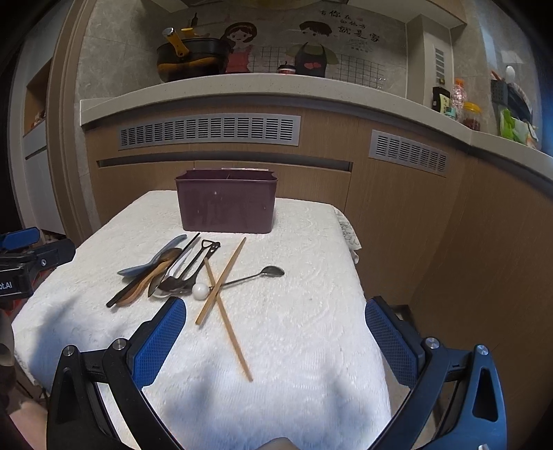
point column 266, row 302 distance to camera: 259 millimetres
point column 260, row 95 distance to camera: 445 millimetres
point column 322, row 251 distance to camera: 365 millimetres
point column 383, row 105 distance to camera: 406 millimetres
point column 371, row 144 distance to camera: 484 millimetres
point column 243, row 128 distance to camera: 496 millimetres
